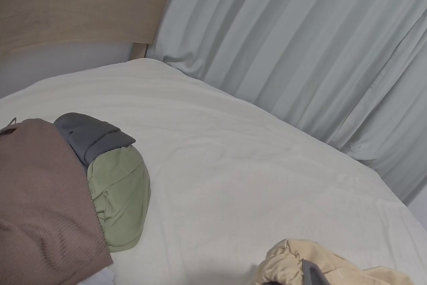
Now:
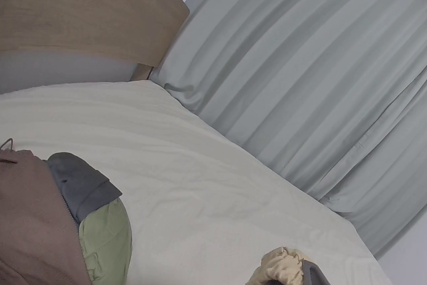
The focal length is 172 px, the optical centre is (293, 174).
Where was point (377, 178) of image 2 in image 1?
[398, 121]
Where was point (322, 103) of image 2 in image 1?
[329, 46]
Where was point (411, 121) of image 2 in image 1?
[425, 58]
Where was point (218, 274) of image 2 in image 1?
[249, 209]
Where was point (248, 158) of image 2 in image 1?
[262, 113]
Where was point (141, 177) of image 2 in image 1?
[154, 130]
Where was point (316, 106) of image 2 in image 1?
[323, 51]
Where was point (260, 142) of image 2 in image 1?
[271, 96]
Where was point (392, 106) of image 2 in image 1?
[404, 43]
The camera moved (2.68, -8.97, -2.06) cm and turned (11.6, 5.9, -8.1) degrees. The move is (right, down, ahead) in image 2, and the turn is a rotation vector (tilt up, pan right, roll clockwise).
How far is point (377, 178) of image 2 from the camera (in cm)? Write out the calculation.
Same point in image 1: (398, 121)
Lens distortion: too large to triangulate
Depth ≈ 141.2 cm
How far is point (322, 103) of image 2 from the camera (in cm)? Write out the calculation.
Same point in image 1: (329, 46)
Lens distortion: too large to triangulate
Depth ≈ 110.6 cm
